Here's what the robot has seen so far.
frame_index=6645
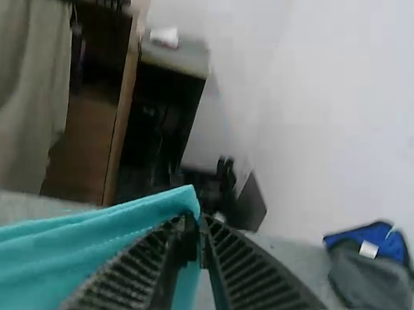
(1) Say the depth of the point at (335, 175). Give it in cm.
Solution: 95.6 cm
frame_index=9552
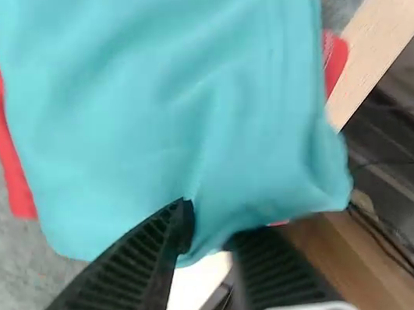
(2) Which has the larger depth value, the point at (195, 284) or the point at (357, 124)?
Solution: the point at (357, 124)
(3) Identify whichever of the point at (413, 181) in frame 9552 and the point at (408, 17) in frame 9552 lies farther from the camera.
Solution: the point at (413, 181) in frame 9552
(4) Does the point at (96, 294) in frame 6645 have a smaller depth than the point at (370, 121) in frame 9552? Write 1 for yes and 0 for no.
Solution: 1
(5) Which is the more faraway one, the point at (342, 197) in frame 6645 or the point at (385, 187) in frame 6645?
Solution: the point at (342, 197) in frame 6645
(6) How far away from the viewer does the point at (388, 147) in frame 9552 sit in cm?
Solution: 118.7 cm
